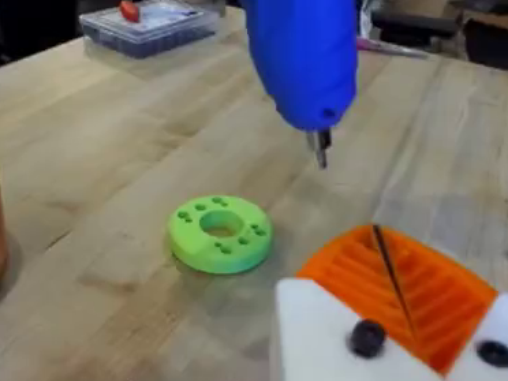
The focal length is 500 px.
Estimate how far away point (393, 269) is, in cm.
14.1
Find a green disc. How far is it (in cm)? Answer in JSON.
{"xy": [220, 228], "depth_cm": 44.1}
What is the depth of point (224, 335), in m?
0.355
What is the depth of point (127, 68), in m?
0.720
